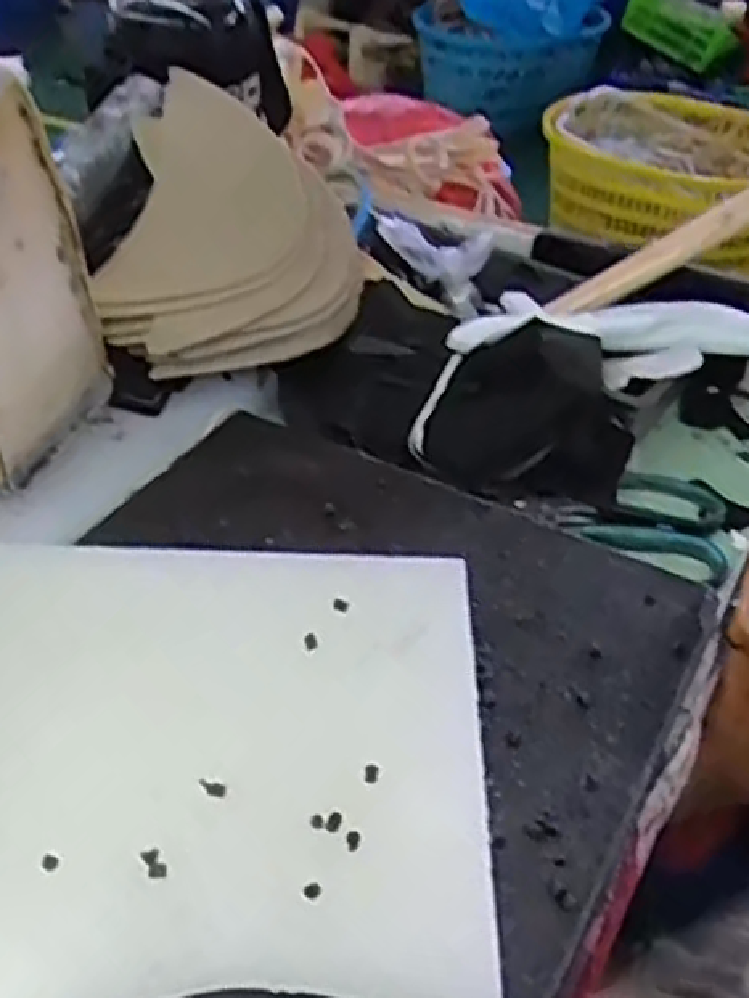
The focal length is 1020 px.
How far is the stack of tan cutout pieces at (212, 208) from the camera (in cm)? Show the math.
Edges: (184, 70), (184, 378)
Physical span: about 18.8 cm
Span in the image = 378 - 70 = 308 px
Distance = focal length * physical span / span in the image = 1020 * 18.8 / 308 = 62.3 cm
